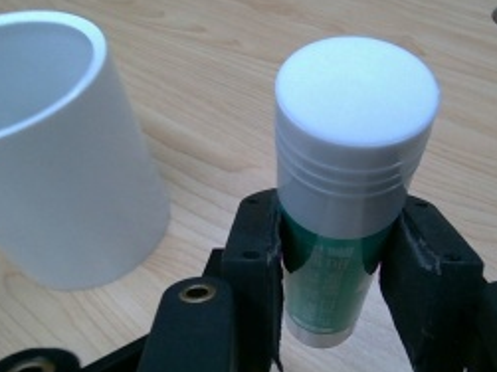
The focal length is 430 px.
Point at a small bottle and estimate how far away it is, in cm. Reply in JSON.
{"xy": [355, 86], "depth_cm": 7.1}
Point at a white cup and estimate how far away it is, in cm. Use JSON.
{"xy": [2, 97], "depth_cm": 19.6}
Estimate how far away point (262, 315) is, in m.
0.077
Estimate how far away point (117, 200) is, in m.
0.184
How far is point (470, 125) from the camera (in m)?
0.268
